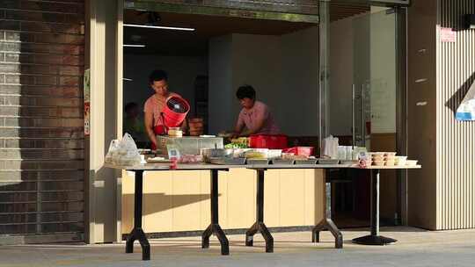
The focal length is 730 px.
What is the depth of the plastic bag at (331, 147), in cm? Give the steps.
Opposite edges: (331, 135), (331, 158)
Real span: about 23.1 cm
Span in pixels = 158 - 135 = 23 px
Distance = focal length * real span / span in pixels = 730 * 23.1 / 23 = 733.2 cm
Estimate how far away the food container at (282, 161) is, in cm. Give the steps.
Opposite edges: (271, 161), (294, 161)
Real span: about 20.4 cm
Span in pixels = 294 - 271 = 23 px
Distance = focal length * real span / span in pixels = 730 * 20.4 / 23 = 647.5 cm
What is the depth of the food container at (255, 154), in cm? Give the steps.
Opposite edges: (244, 154), (266, 155)
Real span: about 20.2 cm
Span in pixels = sqrt((266 - 244)^2 + (155 - 154)^2) = 22 px
Distance = focal length * real span / span in pixels = 730 * 20.2 / 22 = 670.3 cm
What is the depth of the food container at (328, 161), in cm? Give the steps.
Opposite edges: (317, 161), (339, 161)
Real span: about 19.8 cm
Span in pixels = 339 - 317 = 22 px
Distance = focal length * real span / span in pixels = 730 * 19.8 / 22 = 657.0 cm
